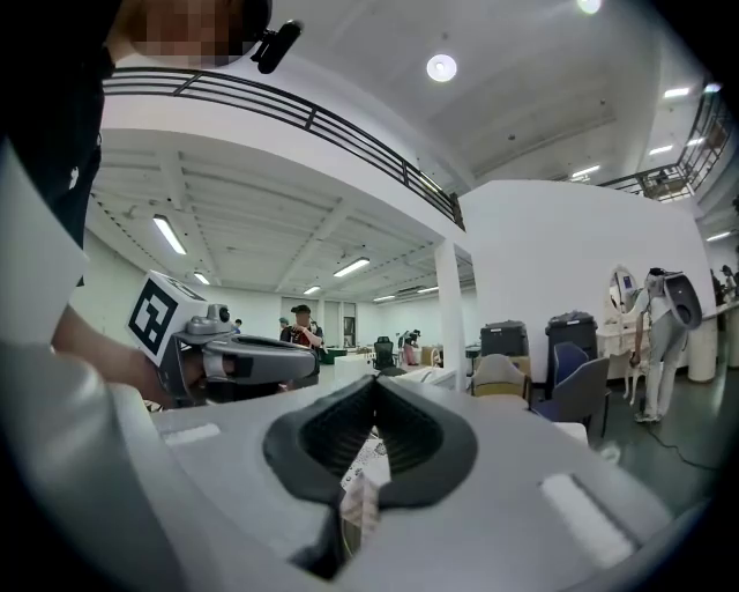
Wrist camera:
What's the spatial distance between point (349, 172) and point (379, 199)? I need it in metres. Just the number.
0.4
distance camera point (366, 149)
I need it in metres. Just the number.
2.0
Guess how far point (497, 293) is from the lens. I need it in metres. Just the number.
2.5
